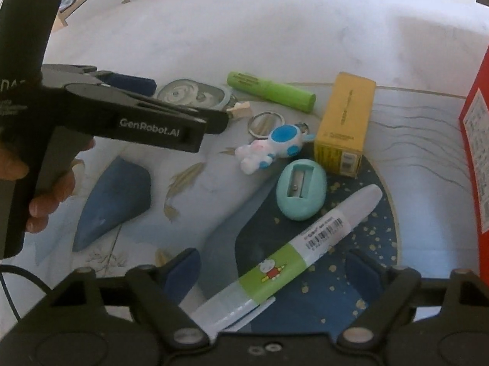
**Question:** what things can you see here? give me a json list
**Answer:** ["pencil sharpener", "white and green pen", "green marker", "yellow box", "keyring with a small figure", "black gripper", "hand", "table"]

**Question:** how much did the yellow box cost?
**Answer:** can't tell from the photo

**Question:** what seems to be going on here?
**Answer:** someone seems to be using a hand-held gripper to handle small items on a table.

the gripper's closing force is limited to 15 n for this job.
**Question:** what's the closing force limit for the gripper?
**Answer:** the closing force limit is 15 n.

**Question:** Looking at the picture, what's the actual width of the teal sharpener at 302,189 (cm)? A rough figure will do.
**Answer:** Close to 3 centimetres.

